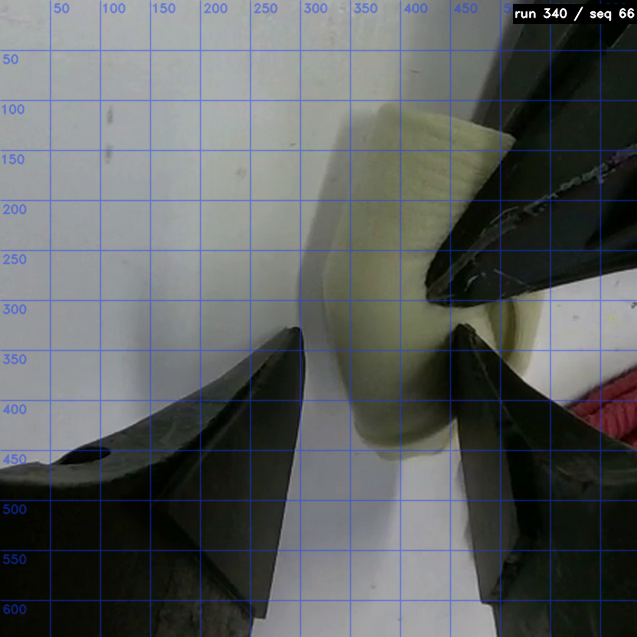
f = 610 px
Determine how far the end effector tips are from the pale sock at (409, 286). 23 mm.
